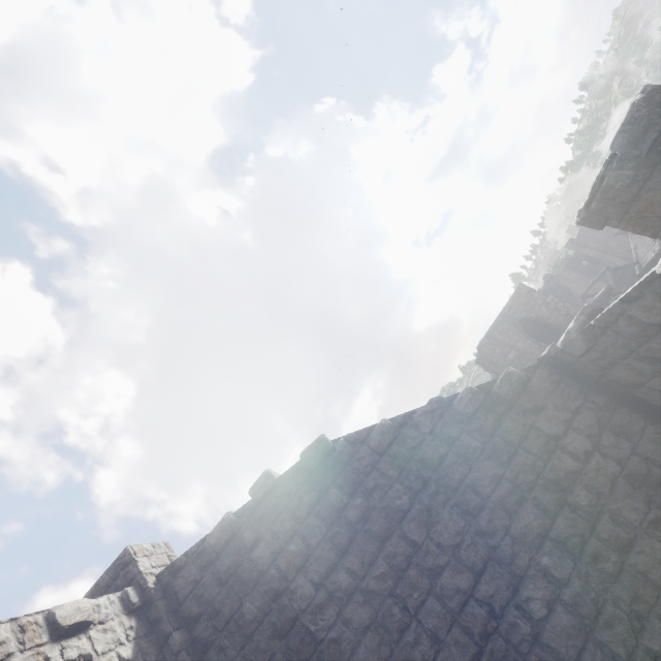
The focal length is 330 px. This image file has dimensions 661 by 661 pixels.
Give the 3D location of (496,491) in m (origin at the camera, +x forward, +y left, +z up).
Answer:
(5.96, -2.99, -2.89)

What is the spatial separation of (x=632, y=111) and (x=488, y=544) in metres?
6.16

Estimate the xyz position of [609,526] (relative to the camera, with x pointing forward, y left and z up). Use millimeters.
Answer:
(5332, -4507, -3158)

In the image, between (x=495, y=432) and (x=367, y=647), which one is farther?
(x=495, y=432)

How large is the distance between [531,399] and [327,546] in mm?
4878

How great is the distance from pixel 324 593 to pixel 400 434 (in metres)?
3.12

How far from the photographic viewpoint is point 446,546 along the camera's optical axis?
5730 millimetres

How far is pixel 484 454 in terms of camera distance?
6293 millimetres

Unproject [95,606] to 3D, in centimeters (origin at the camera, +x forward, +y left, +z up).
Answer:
(571, 406, -477)

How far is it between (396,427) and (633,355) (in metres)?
4.18

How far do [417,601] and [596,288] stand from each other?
242 ft

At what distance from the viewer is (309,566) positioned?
6.14 meters

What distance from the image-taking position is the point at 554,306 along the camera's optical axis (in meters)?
24.1

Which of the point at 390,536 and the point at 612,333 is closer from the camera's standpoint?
the point at 612,333

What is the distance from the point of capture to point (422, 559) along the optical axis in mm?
5730

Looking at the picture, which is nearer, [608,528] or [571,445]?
[608,528]

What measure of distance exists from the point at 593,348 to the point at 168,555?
9.88m

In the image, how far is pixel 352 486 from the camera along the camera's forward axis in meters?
6.61

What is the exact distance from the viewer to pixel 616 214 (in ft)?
11.5

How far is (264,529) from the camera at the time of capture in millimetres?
6672

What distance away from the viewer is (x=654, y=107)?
2.66 meters
